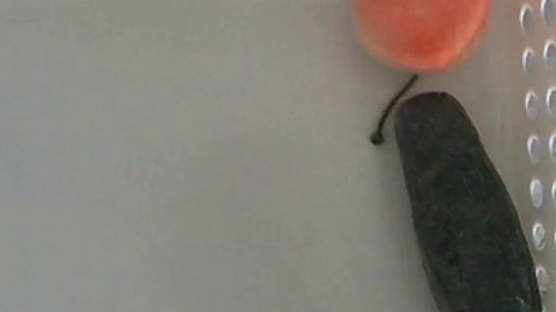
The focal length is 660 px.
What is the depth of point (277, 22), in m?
0.230
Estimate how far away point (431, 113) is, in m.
0.215
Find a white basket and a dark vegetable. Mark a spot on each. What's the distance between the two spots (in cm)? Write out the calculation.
White basket: at (91, 98), depth ≈ 22.1 cm
Dark vegetable: at (468, 228), depth ≈ 20.5 cm
Difference across the image ≈ 13.1 cm
Depth difference = 22.1 - 20.5 = 1.6 cm
Distance = √(difference across the image² + depth difference²) = √(13.1² + 1.6²) = 13.2 cm
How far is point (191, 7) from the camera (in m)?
0.226
